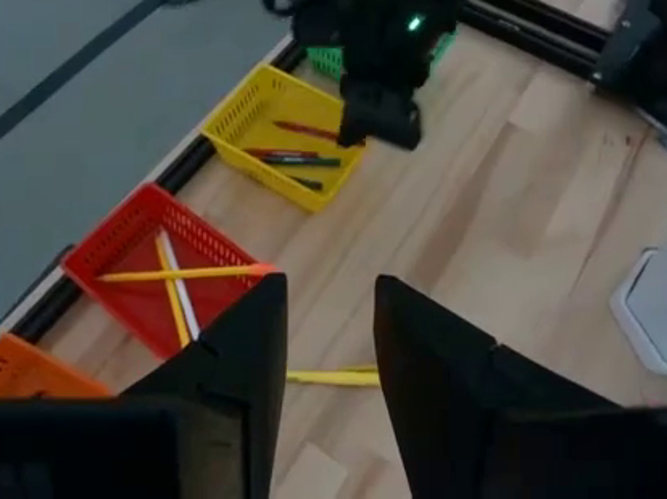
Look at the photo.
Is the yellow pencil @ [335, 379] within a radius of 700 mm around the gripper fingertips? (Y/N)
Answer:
Y.
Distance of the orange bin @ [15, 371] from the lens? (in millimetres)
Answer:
444 mm.
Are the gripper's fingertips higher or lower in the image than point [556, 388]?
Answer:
Higher.
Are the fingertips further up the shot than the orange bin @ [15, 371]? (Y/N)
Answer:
Y.
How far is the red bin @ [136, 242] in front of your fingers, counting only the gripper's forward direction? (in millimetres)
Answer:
377 mm.
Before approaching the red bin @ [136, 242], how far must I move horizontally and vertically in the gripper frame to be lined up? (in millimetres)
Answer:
Left by 165 mm and down by 147 mm.
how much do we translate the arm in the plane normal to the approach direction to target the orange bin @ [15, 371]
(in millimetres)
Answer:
Left by 249 mm and down by 223 mm.
